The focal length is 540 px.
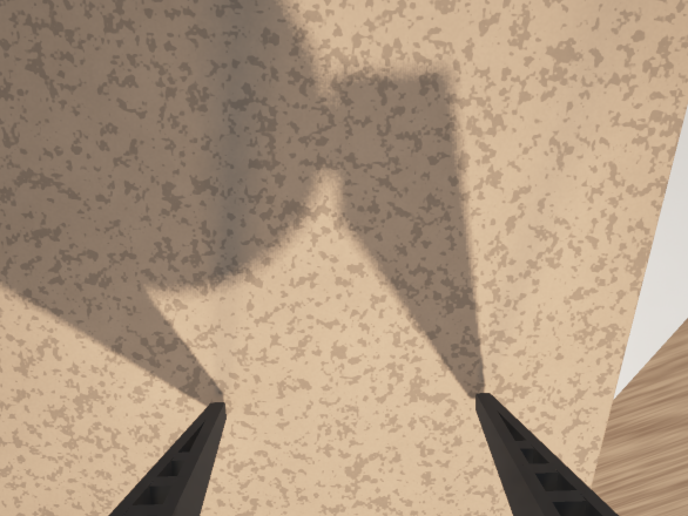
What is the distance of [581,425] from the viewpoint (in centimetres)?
14.1

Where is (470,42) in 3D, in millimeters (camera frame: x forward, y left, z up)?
(112, -26, 45)

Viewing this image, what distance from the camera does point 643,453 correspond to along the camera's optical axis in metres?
0.206

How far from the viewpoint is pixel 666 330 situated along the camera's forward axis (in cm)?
18.8

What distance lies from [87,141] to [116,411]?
0.222 ft

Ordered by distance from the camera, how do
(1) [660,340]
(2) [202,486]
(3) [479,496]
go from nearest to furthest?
(2) [202,486] → (3) [479,496] → (1) [660,340]

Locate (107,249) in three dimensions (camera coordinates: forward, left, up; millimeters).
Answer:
(125, 54, 2)

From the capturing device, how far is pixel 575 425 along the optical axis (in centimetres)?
14.1

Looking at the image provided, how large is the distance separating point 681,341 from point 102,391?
0.187 m

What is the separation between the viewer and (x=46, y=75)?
11.3 cm

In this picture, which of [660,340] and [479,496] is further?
[660,340]

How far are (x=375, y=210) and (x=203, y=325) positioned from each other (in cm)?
5.0

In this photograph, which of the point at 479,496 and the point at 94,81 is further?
the point at 479,496

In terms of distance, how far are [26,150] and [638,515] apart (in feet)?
0.797

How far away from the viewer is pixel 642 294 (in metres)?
0.184

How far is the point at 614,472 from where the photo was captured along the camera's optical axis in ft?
0.683

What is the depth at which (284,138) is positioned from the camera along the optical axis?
0.118 m

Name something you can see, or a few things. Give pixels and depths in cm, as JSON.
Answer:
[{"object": "box", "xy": [307, 232], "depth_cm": 12.4}]
